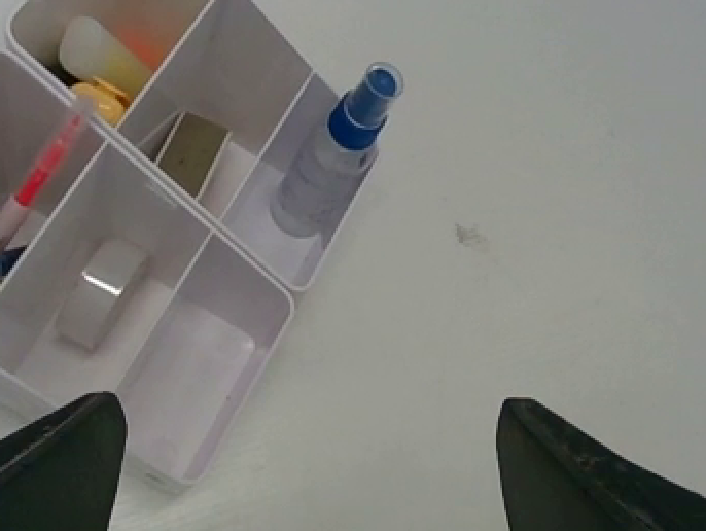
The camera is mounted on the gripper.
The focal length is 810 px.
distance from camera to the spot at (404, 184): 47.6 centimeters
the spot at (657, 268) z distance from camera: 51.6 centimeters
farther from camera (the spot at (599, 429) vs the spot at (672, 204)): the spot at (672, 204)
camera range to the spot at (583, 167): 52.4 centimeters
